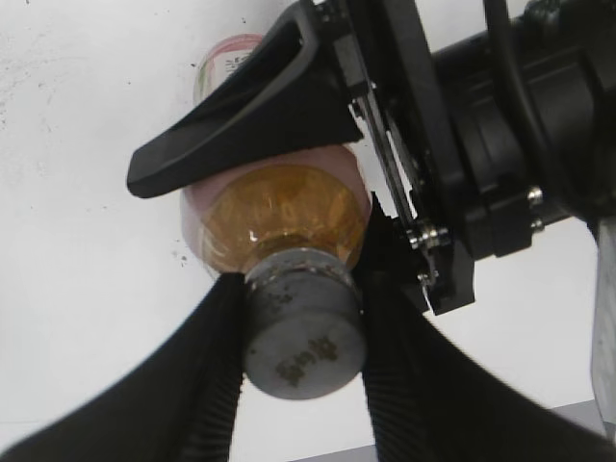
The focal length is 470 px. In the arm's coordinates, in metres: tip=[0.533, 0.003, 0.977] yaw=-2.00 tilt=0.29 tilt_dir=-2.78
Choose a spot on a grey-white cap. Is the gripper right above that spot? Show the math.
Grey-white cap: pixel (305, 338)
Going straight down, the gripper lands at: (305, 312)
Error right in the picture ~ -0.005 m
Error up in the picture ~ 0.012 m (measured in the arm's xy plane; from this camera angle, the point appears below the landing spot)
Picture right, in the arm's axes = (cos(yaw), sin(yaw)) = (cos(-2.00), sin(-2.00)) = (-0.416, -0.909)
Picture up, in the arm's axes = (-sin(yaw), cos(yaw)) = (0.909, -0.416)
Move = error right * picture right + error up * picture up = -0.005 * (-0.416, -0.909) + 0.012 * (0.909, -0.416) = (0.013, 0.000) m
Target = tip + move = (0.533, 0.003) + (0.013, 0.000) = (0.546, 0.003) m
Length of the move = sqrt(0.013**2 + 0.000**2) = 0.013 m
Lined up (within 0.02 m)? 0.013 < 0.02, so yes
